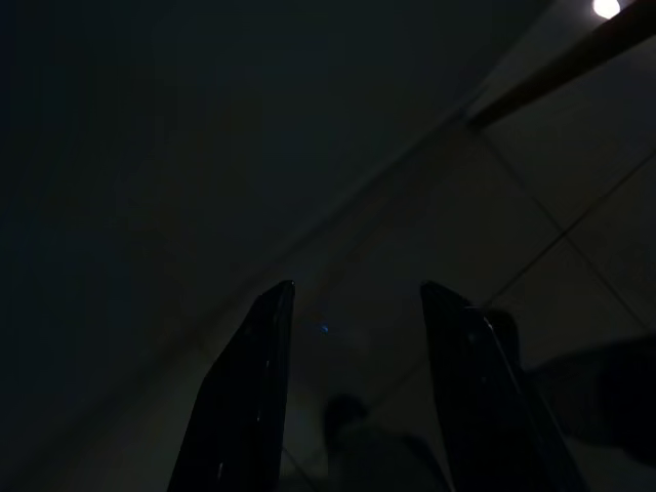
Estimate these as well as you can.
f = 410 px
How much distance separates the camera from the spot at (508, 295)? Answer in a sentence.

Along the camera's viewing axis, the spot at (508, 295) is 669 mm out.

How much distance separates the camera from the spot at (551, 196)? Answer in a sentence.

Along the camera's viewing axis, the spot at (551, 196) is 699 mm out.

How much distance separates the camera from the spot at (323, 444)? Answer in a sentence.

Along the camera's viewing axis, the spot at (323, 444) is 630 mm out.

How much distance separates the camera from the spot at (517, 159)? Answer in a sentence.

Along the camera's viewing axis, the spot at (517, 159) is 701 mm out.

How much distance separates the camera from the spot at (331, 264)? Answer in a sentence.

Along the camera's viewing axis, the spot at (331, 264) is 662 mm out.

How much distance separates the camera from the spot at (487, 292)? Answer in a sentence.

Along the camera's viewing axis, the spot at (487, 292) is 668 mm out.

